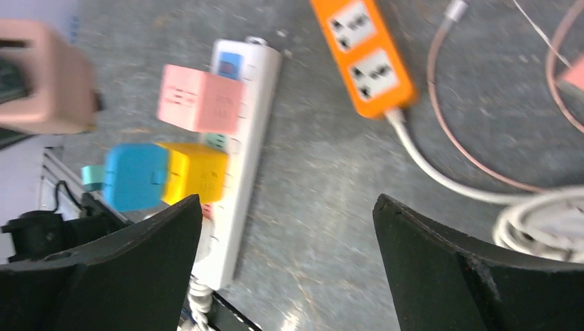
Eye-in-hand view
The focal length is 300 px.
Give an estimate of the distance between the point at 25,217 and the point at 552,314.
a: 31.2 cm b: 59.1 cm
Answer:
b
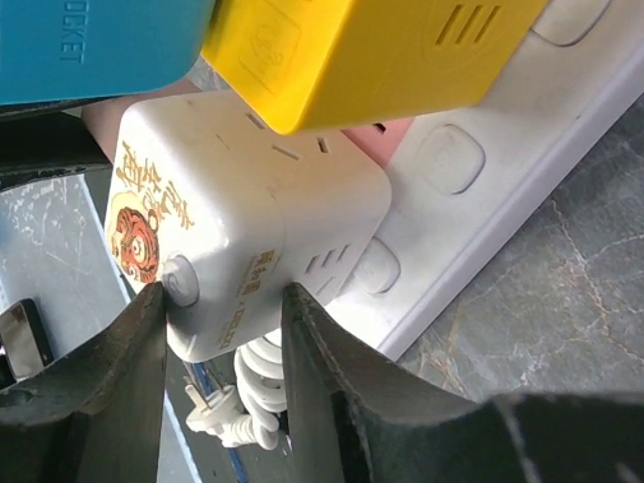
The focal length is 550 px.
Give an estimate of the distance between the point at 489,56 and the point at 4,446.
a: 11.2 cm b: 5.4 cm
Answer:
a
